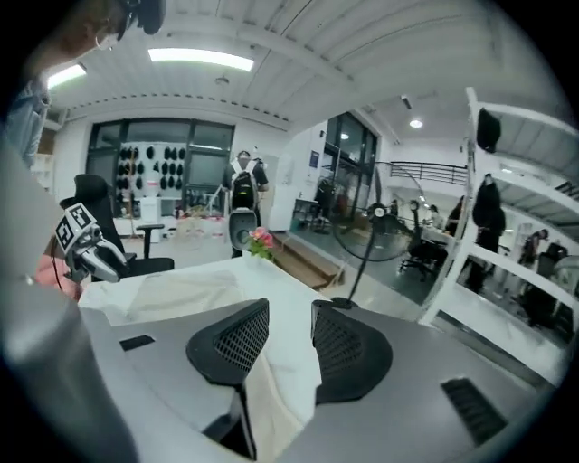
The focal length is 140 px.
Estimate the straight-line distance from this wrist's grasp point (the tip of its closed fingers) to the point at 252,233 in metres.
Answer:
0.425

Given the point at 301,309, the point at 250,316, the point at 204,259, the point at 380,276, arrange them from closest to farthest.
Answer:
the point at 250,316 < the point at 301,309 < the point at 380,276 < the point at 204,259

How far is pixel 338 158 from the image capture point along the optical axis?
165.61 inches

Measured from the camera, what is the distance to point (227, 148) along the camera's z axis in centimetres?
262.4

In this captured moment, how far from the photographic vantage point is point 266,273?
1.652ft

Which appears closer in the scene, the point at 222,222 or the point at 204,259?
the point at 204,259

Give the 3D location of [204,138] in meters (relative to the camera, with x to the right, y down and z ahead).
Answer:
(-1.870, -2.083, 2.308)

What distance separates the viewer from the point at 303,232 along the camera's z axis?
3.195 metres

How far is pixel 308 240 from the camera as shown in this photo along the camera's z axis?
2.647m

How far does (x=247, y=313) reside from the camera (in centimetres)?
8.0

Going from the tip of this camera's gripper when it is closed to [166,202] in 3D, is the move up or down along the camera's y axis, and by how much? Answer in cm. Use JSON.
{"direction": "up", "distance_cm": 73.8}

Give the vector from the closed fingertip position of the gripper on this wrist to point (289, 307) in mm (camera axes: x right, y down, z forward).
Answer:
(3, 151, 247)

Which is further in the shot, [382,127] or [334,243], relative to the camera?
[382,127]

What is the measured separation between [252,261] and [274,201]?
244.5 centimetres

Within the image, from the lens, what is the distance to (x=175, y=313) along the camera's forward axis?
0.244 meters

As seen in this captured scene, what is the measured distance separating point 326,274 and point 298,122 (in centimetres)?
315.4

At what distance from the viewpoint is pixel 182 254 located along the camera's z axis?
1841 mm

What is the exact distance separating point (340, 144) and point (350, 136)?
756mm

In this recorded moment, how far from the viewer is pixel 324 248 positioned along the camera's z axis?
7.749 ft

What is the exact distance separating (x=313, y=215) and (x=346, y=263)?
7.394 feet

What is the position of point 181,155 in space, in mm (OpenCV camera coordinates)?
(-2281, -1653, 2174)

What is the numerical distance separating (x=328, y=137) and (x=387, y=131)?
10.913 ft

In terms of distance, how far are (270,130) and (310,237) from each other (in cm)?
261.4

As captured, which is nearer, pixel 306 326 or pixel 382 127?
pixel 306 326

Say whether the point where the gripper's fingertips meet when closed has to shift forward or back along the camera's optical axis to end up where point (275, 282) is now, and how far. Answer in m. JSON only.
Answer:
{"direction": "forward", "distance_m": 0.352}

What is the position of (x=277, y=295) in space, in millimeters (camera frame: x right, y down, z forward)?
(-40, 186, 398)

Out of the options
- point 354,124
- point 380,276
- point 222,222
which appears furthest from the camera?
point 354,124
